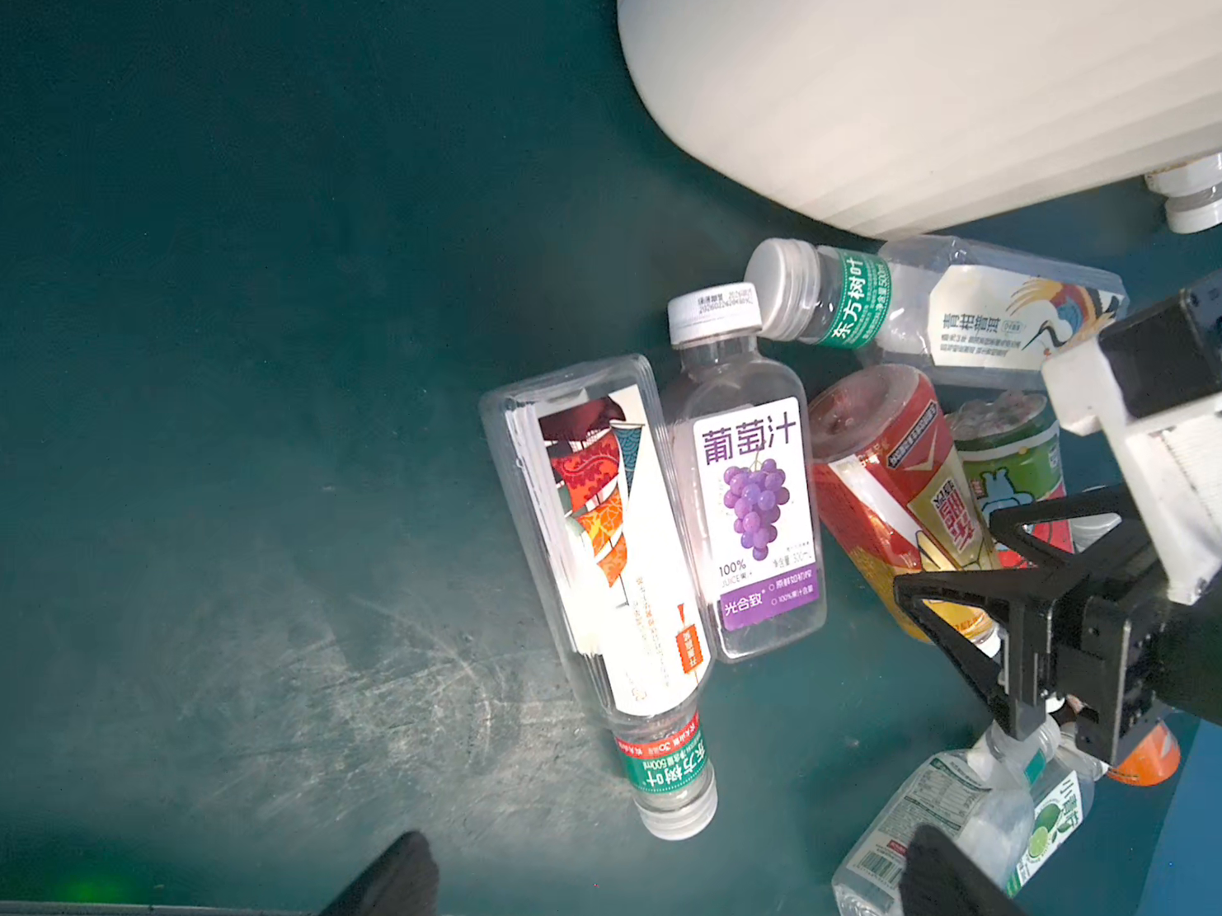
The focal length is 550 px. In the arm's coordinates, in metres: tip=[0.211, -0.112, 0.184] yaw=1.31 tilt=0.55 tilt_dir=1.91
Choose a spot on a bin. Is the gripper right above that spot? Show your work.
Bin: at (956, 103)
Where the gripper would land: (494, 573)
Error right in the picture ≈ 0.129 m
Error up in the picture ≈ 0.154 m
Picture right, in the arm's axes = (cos(yaw), sin(yaw)) = (cos(1.31), sin(1.31)) = (0.258, 0.966)
Picture up, in the arm's axes = (-sin(yaw), cos(yaw)) = (-0.966, 0.258)
Move = error right × picture right + error up × picture up = 0.129 × (0.258, 0.966) + 0.154 × (-0.966, 0.258) = (-0.115, 0.164) m
Goal = tip + move = (0.211, -0.112) + (-0.115, 0.164) = (0.096, 0.052) m
Distance to move = √((-0.115)² + 0.164²) = 0.200 m
Lined up (within 0.02 m)? 0.200 ≥ 0.02, so no
